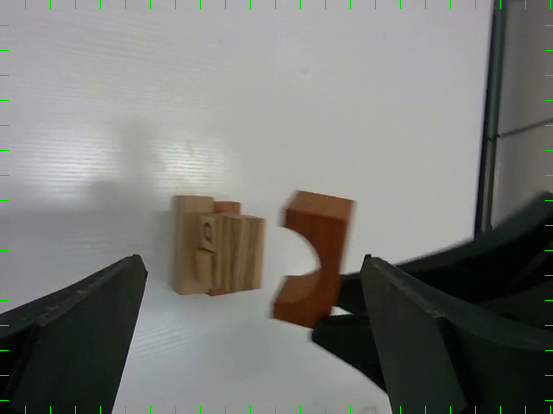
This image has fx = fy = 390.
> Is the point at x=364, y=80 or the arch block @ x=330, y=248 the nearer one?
the arch block @ x=330, y=248
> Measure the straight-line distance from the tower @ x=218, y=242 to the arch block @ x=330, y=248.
16.4 cm
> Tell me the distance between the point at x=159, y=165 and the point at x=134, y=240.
6.8 cm
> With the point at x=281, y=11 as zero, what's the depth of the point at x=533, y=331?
-32.9 cm
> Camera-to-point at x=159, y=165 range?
33.6 cm
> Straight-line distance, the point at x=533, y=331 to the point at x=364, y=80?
46.0 cm
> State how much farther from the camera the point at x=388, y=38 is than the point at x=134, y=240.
18.7 cm
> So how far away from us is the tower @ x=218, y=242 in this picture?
32.5 cm
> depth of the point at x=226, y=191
38.0 cm
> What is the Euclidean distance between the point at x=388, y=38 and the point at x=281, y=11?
18.1 cm
